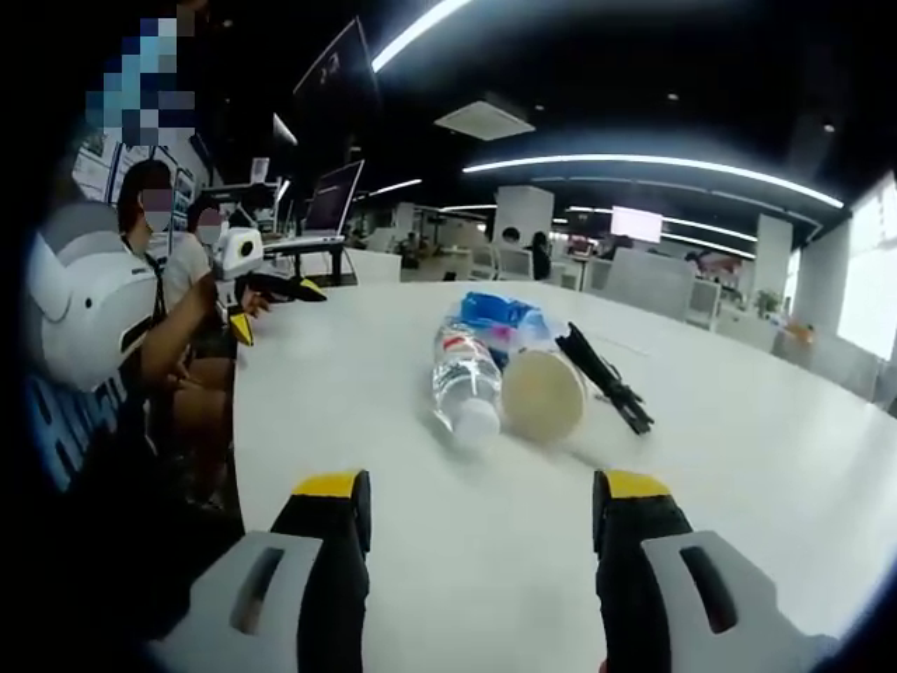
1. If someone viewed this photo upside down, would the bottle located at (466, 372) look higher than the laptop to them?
yes
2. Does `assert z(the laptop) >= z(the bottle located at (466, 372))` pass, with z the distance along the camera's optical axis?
yes
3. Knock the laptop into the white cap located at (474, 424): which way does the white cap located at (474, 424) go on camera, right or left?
right
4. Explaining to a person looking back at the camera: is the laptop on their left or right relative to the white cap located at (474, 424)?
right
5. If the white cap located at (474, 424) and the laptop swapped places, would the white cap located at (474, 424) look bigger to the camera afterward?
no
